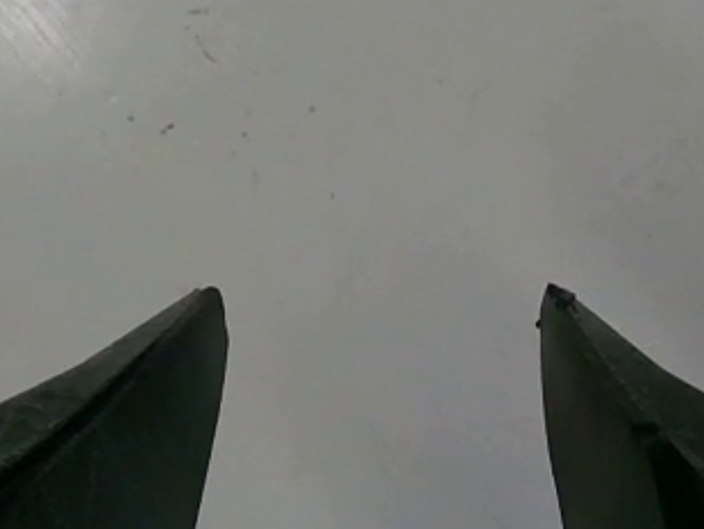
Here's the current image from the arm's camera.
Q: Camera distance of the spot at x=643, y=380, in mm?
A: Somewhere near 102 millimetres.
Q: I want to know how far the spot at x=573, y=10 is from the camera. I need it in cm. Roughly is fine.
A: It's roughly 37 centimetres from the lens.
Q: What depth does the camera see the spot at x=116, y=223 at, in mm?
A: It's about 402 millimetres away.
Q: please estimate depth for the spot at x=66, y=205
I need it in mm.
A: Around 400 millimetres.
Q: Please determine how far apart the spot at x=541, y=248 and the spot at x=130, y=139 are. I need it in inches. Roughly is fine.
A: Around 7 inches, point to point.
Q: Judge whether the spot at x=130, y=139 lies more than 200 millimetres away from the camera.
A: Yes
